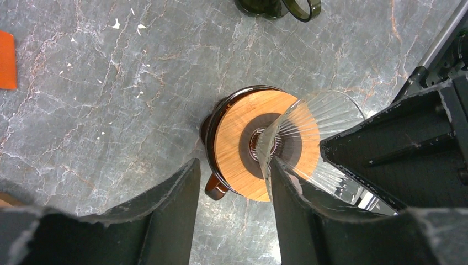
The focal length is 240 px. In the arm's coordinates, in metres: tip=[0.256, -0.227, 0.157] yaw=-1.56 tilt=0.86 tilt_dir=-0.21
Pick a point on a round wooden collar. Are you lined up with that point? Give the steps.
Round wooden collar: pixel (252, 113)
Spot straight below the gripper: (219, 152)
Error right in the image ≈ 0.029 m
Error up in the image ≈ 0.033 m
Image right, in the arm's axes = (cos(yaw), sin(yaw)) = (cos(-1.56), sin(-1.56)) = (0.011, -1.000)
Image up, in the arm's axes = (-sin(yaw), cos(yaw)) = (1.000, 0.011)
Move = error right × image right + error up × image up = 0.029 × (0.011, -1.000) + 0.033 × (1.000, 0.011) = (0.033, -0.029) m
Goal = tip + move = (0.256, -0.227) + (0.033, -0.029) = (0.289, -0.256) m
Length of the move = √(0.033² + (-0.029)²) = 0.044 m
Lined up (within 0.02 m)? 0.044 ≥ 0.02, so no
